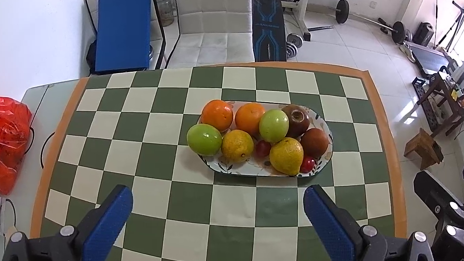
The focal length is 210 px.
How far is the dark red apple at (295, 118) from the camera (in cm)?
40.0
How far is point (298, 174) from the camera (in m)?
0.362
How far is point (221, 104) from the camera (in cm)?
40.1
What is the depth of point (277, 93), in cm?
48.7
